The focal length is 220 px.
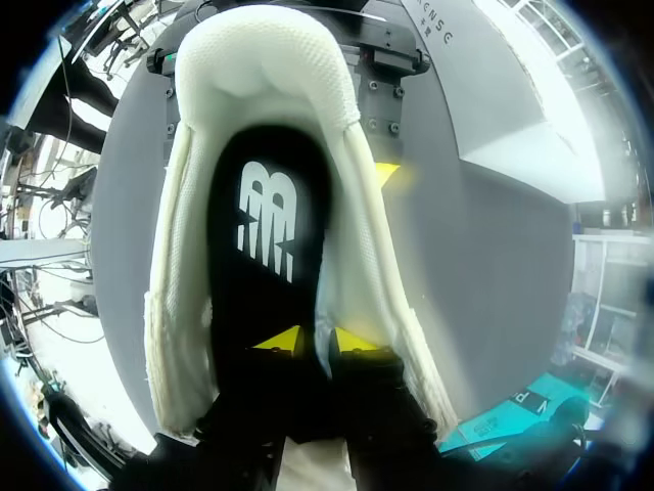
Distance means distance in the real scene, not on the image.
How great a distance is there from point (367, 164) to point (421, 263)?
11.3cm

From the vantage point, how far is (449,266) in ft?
0.50

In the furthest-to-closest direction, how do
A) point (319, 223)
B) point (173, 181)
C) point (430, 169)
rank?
1. point (430, 169)
2. point (319, 223)
3. point (173, 181)

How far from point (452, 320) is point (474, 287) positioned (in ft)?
0.12

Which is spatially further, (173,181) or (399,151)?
(399,151)

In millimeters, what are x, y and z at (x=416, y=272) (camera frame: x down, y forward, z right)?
(20, 151, 72)

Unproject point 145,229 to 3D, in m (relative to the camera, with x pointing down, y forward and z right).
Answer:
(-0.014, 0.135, -0.144)

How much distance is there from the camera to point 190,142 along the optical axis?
2.58 inches

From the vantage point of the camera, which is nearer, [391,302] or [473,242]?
[391,302]

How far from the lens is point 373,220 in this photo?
6.8 cm

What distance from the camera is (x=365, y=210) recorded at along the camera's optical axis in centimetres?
6.8

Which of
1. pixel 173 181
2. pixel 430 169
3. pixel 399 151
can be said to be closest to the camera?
pixel 173 181

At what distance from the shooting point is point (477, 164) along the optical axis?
0.15 meters

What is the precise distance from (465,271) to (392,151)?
12.7 cm

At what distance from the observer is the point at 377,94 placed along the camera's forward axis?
82 mm

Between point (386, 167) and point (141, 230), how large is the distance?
0.19 meters

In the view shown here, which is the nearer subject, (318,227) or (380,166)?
(380,166)

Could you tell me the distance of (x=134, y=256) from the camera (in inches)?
5.30

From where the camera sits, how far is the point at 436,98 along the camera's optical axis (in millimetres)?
148

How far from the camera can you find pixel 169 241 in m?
0.06

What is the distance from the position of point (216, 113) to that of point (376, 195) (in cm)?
7.1

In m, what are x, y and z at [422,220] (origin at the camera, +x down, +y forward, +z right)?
(-0.020, 0.150, 0.077)

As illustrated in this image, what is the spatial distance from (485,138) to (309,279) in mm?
171
